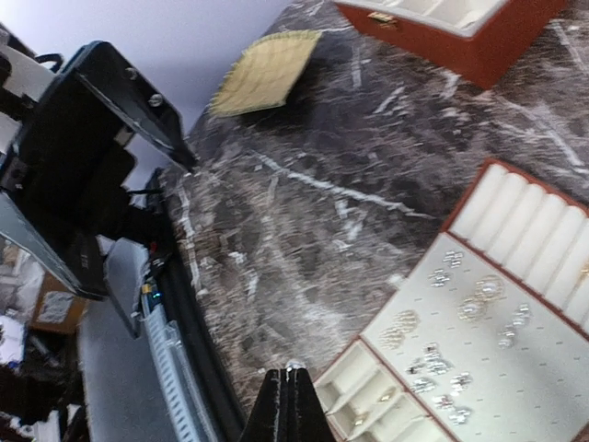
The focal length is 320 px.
(1) Tell me how far into the scene pixel x=332, y=94 sits, measured from the camera.
Solution: roughly 0.350 m
(2) dist the box near x=479, y=47 to the mat near x=266, y=66?
Solution: roughly 0.365 m
(3) Answer this for the image: pixel x=487, y=101 closer to the camera than the mat near x=266, y=66?
Solution: yes
(4) Please estimate how far pixel x=40, y=62 lies from pixel x=54, y=340.
Solution: roughly 3.960 m
